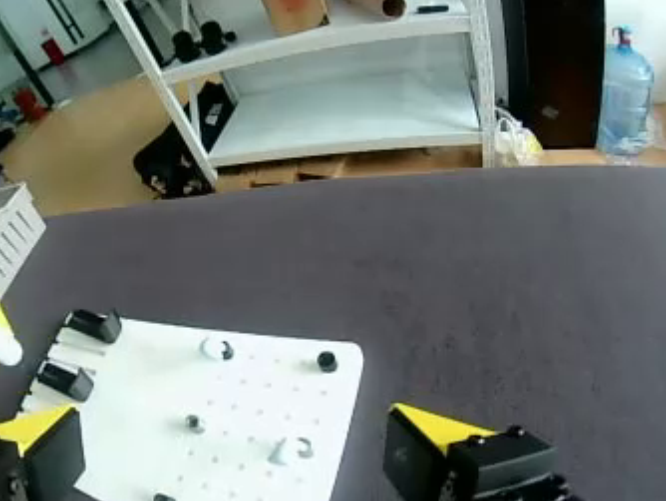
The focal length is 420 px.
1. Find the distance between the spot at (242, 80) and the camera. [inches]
75.5
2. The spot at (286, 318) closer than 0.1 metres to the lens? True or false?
False
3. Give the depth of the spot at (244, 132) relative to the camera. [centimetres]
175.6
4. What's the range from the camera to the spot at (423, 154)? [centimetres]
160.7
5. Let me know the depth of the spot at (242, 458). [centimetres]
24.6
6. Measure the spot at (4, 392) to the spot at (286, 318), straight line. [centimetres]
31.5
